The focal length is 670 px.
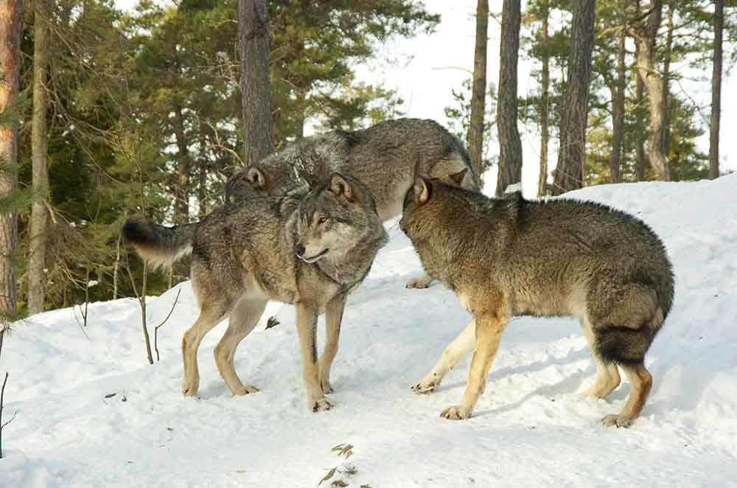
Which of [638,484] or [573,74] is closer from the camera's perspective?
[638,484]

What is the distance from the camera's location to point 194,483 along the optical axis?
4.27 m

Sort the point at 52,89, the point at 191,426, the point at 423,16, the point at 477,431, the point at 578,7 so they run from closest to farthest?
1. the point at 477,431
2. the point at 191,426
3. the point at 578,7
4. the point at 52,89
5. the point at 423,16

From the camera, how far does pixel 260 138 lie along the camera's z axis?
12133mm

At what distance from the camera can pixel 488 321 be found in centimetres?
492

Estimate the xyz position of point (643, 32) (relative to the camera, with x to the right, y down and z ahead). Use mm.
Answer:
(10242, -7877, 25062)

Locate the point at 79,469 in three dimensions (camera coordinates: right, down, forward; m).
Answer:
(-1.96, 1.53, 4.56)

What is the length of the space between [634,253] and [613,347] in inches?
26.2

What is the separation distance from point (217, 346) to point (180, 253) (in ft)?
3.14

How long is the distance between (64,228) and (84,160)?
3.89 m

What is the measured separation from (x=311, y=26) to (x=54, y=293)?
11.5 m

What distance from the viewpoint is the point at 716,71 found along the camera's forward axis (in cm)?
2472

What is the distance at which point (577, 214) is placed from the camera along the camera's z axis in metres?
4.91

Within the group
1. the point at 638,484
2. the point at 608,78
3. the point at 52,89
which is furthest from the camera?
the point at 608,78

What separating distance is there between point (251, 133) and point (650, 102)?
1932 cm

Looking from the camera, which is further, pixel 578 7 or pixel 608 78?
pixel 608 78

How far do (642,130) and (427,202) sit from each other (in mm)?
32592

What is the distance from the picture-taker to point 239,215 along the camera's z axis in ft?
20.2

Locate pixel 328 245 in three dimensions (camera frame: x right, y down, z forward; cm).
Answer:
(-33, 2, 549)

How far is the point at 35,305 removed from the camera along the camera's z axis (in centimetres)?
1616

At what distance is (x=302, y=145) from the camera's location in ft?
29.7

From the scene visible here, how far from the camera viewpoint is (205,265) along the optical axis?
6.07 meters

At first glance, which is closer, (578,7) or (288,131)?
(578,7)
